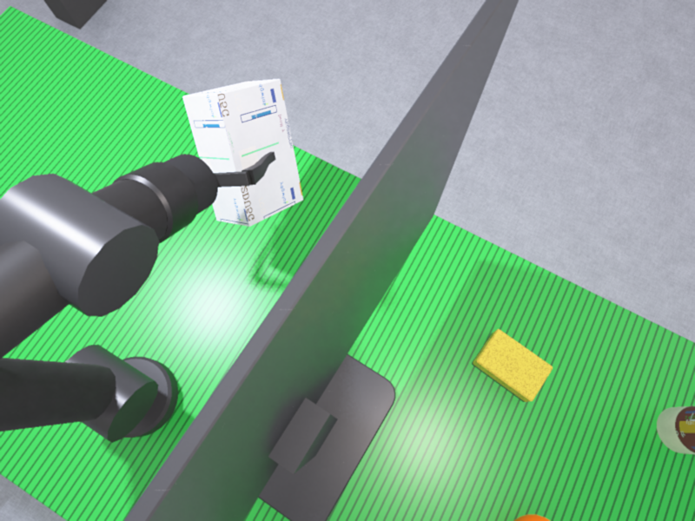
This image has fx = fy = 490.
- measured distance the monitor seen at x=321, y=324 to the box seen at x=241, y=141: 34 cm
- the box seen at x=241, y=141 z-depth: 56 cm
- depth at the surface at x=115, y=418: 54 cm
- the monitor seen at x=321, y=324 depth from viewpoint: 30 cm
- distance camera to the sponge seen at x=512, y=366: 66 cm
